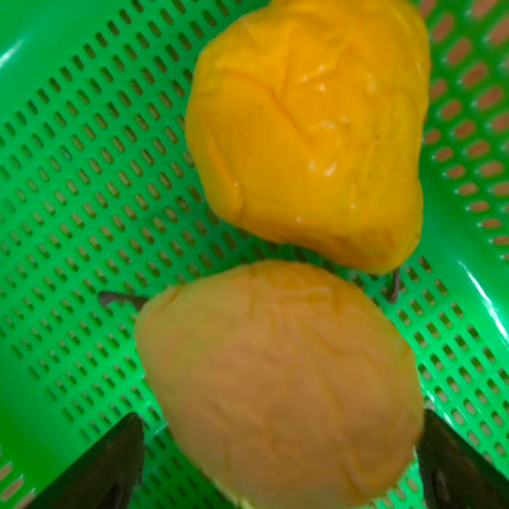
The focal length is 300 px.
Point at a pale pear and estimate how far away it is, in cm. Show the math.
Pixel: (279, 367)
Edge pixels: (174, 440), (401, 335)
Span in pixels = √((401 - 174)² + (440 - 335)²) = 250 px
True span ≈ 6.7 cm
Distance = focal length × true span / span in pixels = 300 × 6.7 / 250 = 8.0 cm
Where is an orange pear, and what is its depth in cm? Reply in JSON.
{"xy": [311, 132], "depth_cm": 7.4}
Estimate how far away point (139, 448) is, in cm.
9.2
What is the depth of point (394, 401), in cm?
7.6
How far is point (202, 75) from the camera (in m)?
0.079
